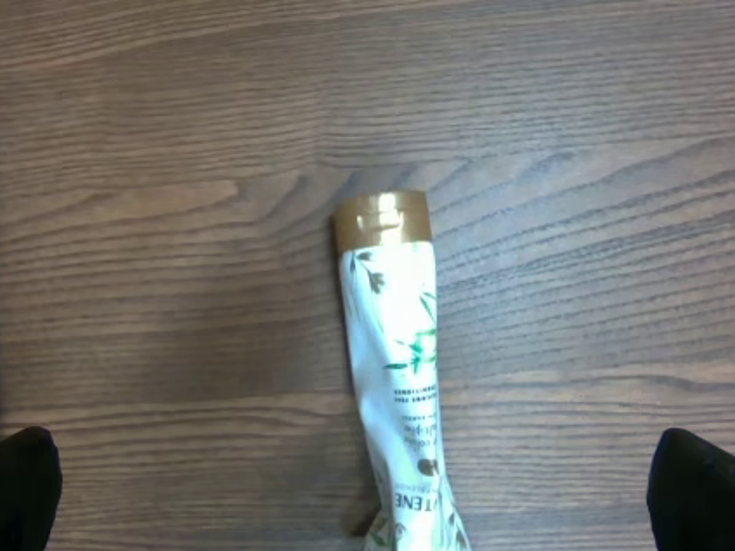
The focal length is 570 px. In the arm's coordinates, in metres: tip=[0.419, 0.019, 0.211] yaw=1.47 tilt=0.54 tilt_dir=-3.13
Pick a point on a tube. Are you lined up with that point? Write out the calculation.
Tube: at (394, 383)
Where the gripper would land: (365, 363)
Error right in the image ≈ 0.014 m
Error up in the image ≈ -0.008 m
Image right, in the arm's axes = (cos(yaw), sin(yaw)) = (cos(1.47), sin(1.47)) = (0.101, 0.995)
Image up, in the arm's axes = (-sin(yaw), cos(yaw)) = (-0.995, 0.101)
Move = error right × image right + error up × image up = 0.014 × (0.101, 0.995) + (-0.008) × (-0.995, 0.101) = (0.009, 0.013) m
Target = tip + move = (0.419, 0.019) + (0.009, 0.013) = (0.428, 0.032) m
Distance to move = √(0.009² + 0.013²) = 0.016 m
Lined up (within 0.02 m)? 0.016 < 0.02, so yes
